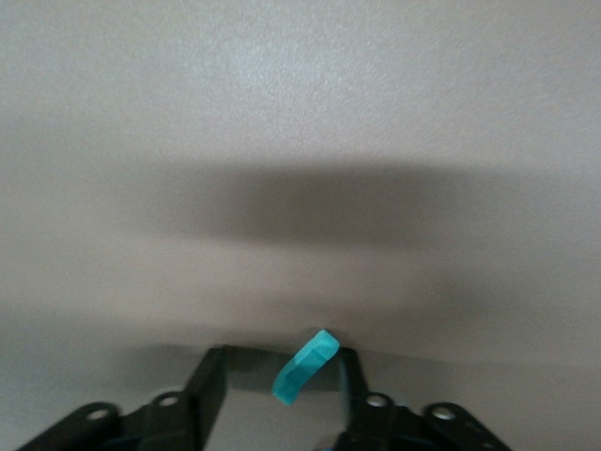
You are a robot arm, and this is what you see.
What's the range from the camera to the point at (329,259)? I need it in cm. 14.3
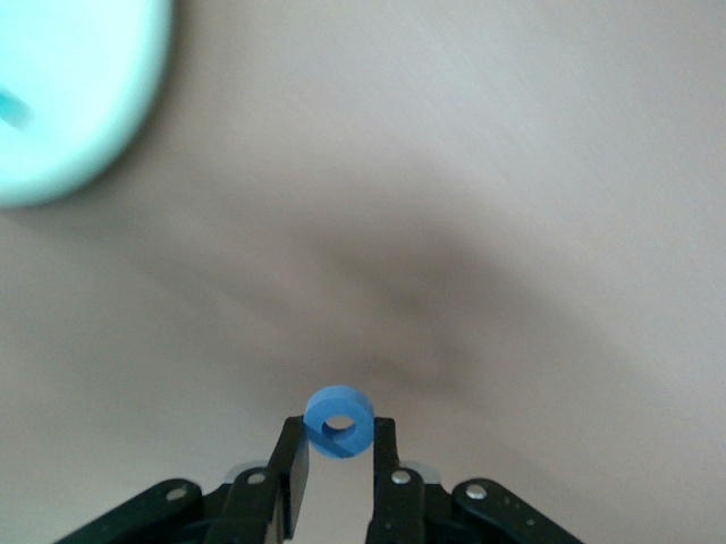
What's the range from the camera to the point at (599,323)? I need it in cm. 20.8
